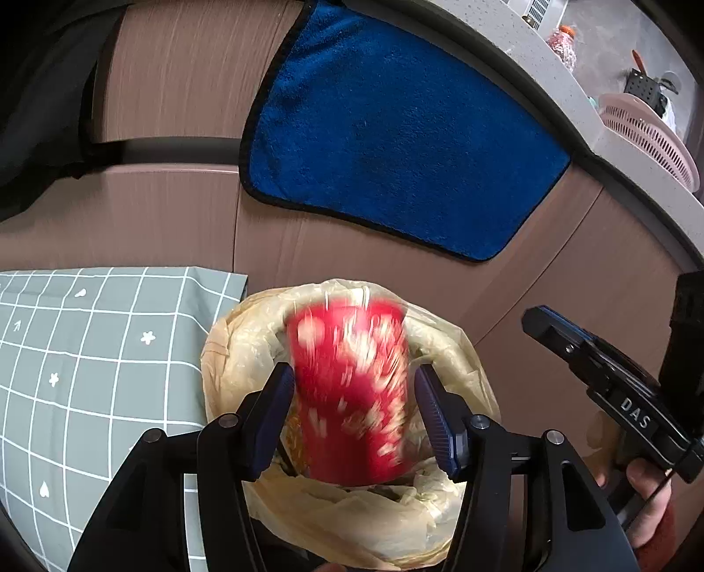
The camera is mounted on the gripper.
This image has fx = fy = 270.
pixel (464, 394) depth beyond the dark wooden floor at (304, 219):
no dark wooden floor in this image
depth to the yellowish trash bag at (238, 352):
6.9 inches
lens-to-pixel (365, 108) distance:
7.0 inches
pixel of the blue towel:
(396, 145)
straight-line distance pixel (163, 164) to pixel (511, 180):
14.5 inches
